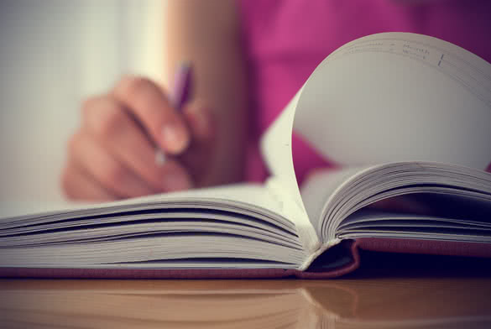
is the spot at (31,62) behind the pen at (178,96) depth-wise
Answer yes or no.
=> yes
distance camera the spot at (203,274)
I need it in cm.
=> 17.8 centimetres
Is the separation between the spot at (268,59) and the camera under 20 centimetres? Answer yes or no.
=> no
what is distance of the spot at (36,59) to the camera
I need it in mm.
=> 451 millimetres
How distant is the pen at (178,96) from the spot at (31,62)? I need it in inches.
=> 7.7 inches
